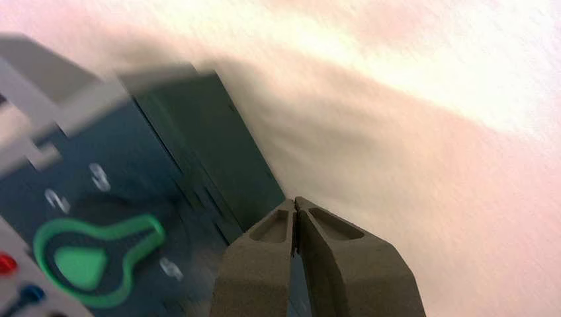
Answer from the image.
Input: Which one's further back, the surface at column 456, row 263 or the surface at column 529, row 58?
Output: The surface at column 456, row 263
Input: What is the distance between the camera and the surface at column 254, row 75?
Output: Roughly 192 mm
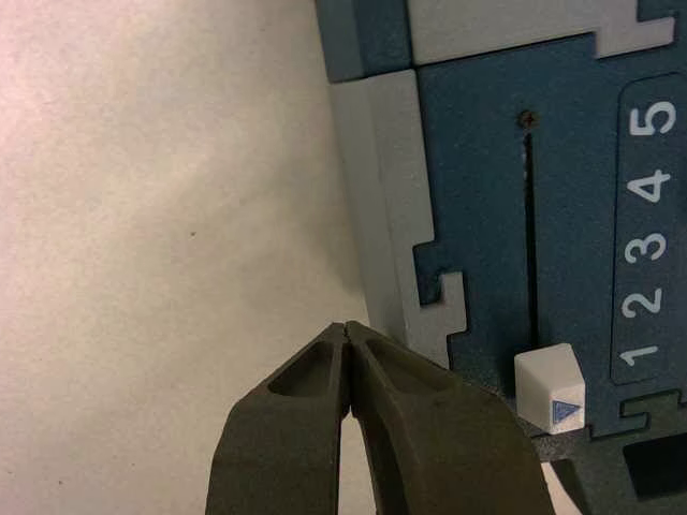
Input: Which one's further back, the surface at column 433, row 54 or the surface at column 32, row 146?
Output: The surface at column 32, row 146
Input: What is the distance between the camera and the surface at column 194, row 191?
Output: Roughly 189 mm
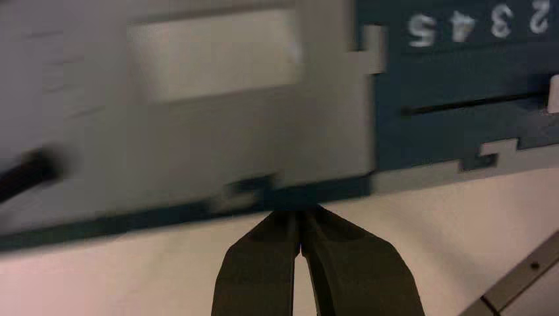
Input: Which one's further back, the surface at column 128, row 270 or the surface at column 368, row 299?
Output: The surface at column 128, row 270
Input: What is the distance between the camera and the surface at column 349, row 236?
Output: Roughly 92 mm
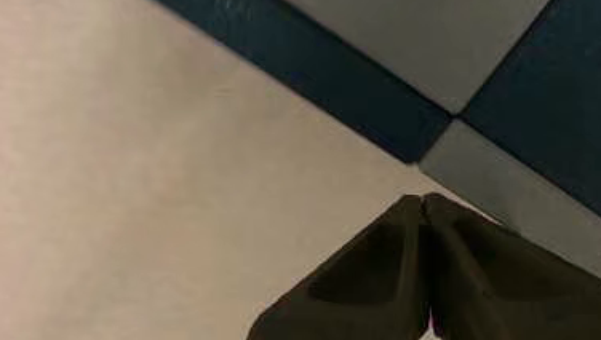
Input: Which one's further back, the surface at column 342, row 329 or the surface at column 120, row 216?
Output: The surface at column 120, row 216
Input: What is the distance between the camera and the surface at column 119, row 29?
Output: Roughly 190 mm
